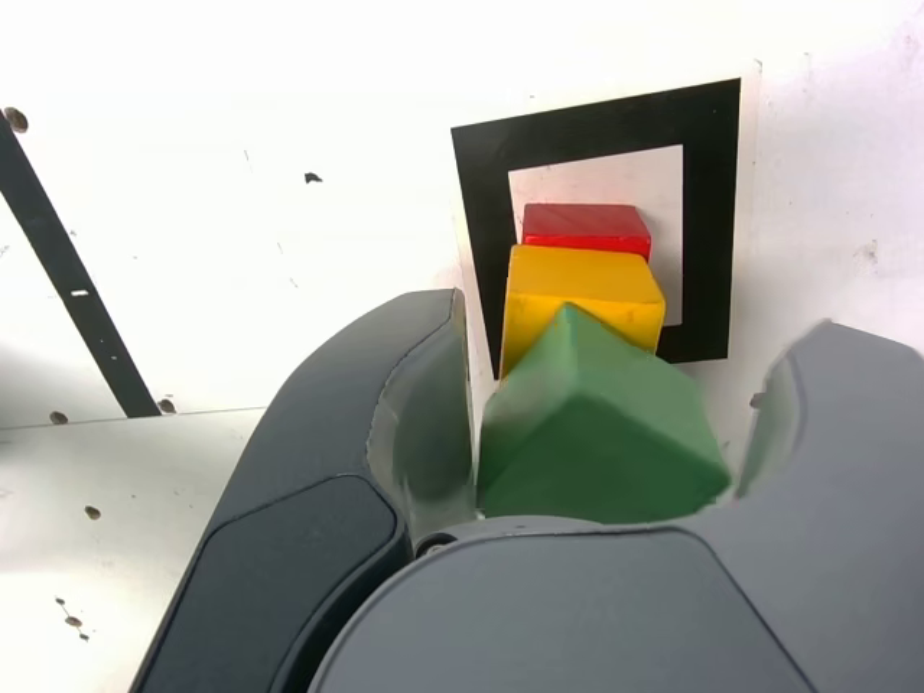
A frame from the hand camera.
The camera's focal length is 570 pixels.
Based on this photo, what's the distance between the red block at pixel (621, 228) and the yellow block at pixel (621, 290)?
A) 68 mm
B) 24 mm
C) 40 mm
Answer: C
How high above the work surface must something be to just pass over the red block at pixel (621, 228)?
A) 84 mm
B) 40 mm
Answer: B
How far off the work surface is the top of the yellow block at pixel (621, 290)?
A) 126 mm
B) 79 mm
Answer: B
